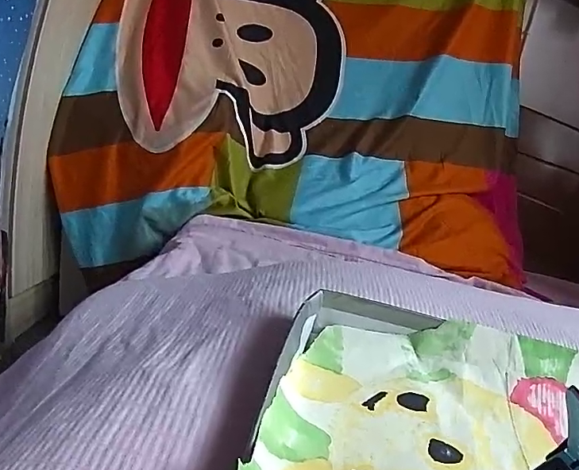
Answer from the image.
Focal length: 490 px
Of the two, the point at [148, 255] and the pink ribbed bedspread located at [54, 437], the one nearest the camera is the pink ribbed bedspread located at [54, 437].
Looking through the camera, the point at [220, 280] is about 46.1 cm away.
From the look of it, the point at [186, 309] is 38.9 cm from the camera.
The striped monkey blanket located at [292, 79] sits 135.1 cm from the camera.
The range from the camera to the point at [353, 83] is 136.1 cm.
The image puts the point at [414, 136] at a depth of 131.1 cm.
The straight-line distance between the pink ribbed bedspread located at [54, 437] and the striped monkey blanket located at [292, 79] is 127.9 cm.
